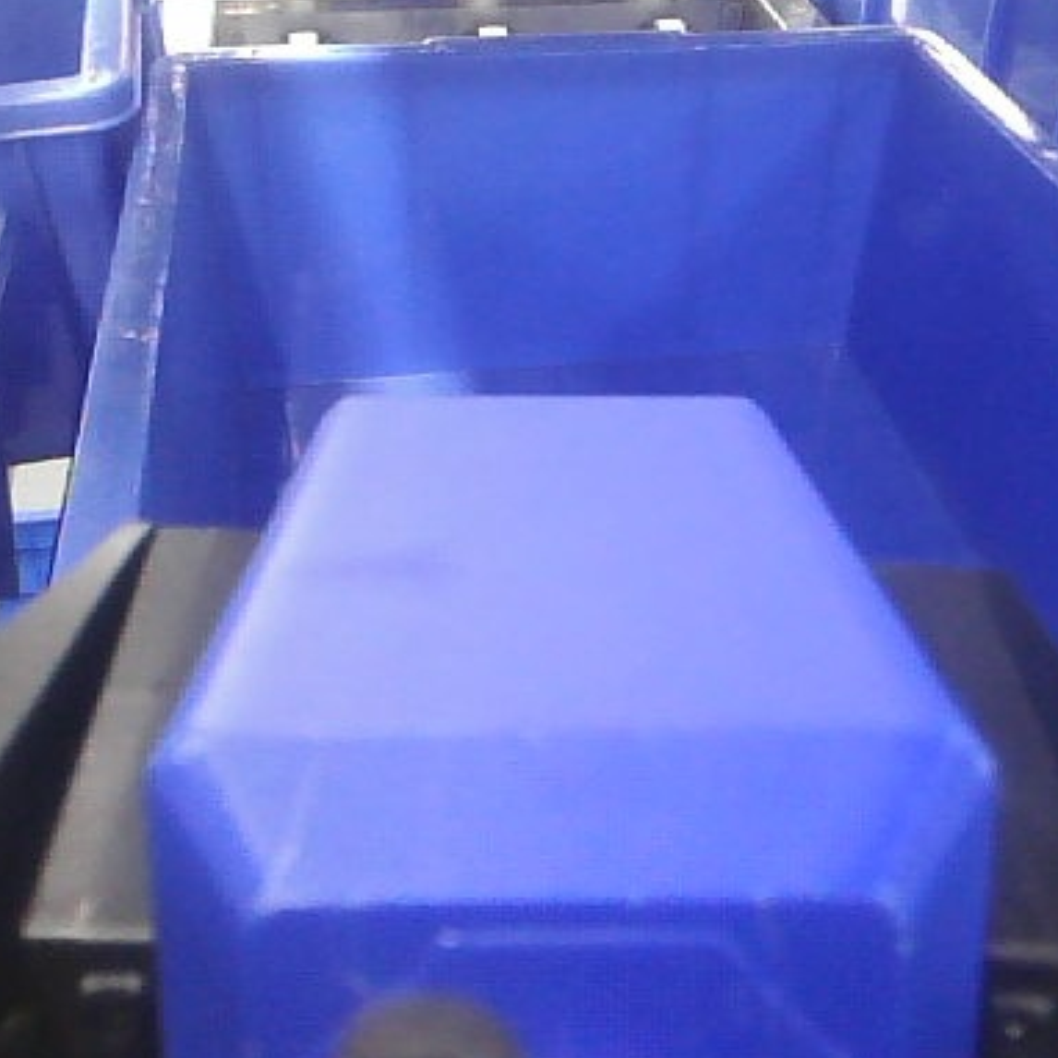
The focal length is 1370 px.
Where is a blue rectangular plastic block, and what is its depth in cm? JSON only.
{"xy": [566, 735], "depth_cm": 7.0}
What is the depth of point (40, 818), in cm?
8.3
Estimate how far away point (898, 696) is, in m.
0.073
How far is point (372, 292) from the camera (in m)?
0.652
